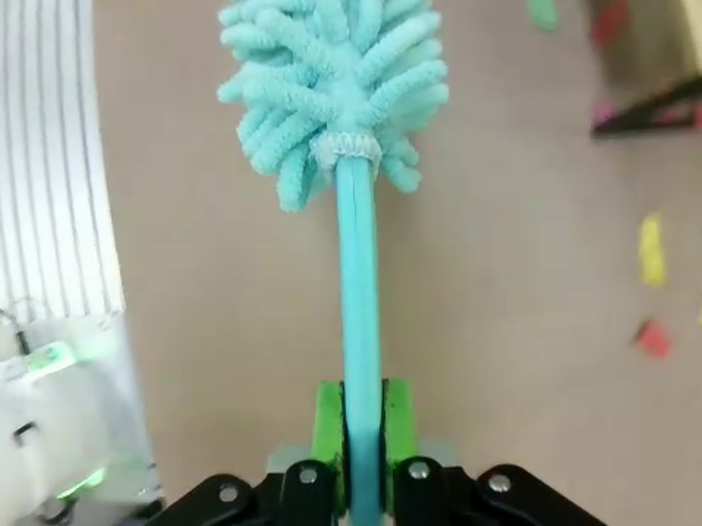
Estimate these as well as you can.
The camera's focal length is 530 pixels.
### What depth would a depth sensor at the camera report for the point at <642, 233>? No need to be exact.
Its depth is about 38cm.

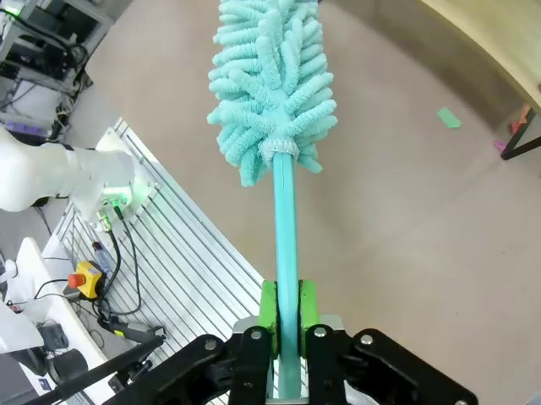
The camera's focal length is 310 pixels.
### What depth would a depth sensor at the camera report for the point at <428, 240>? No need to be exact.
Its depth is about 40cm.

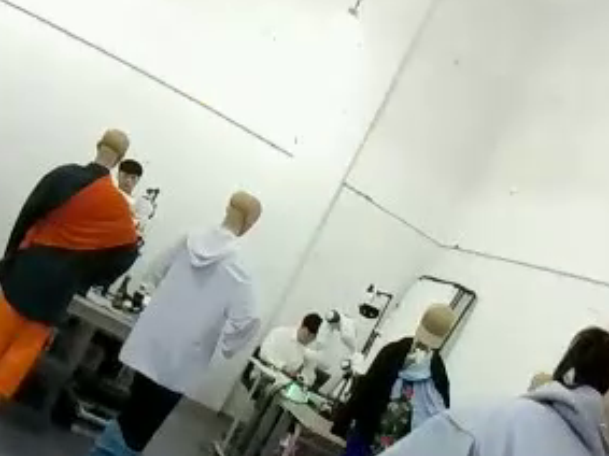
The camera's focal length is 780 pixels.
### What depth would a depth sensor at the camera report for the point at <44, 325>? No need to be exact.
Its depth is about 329cm.

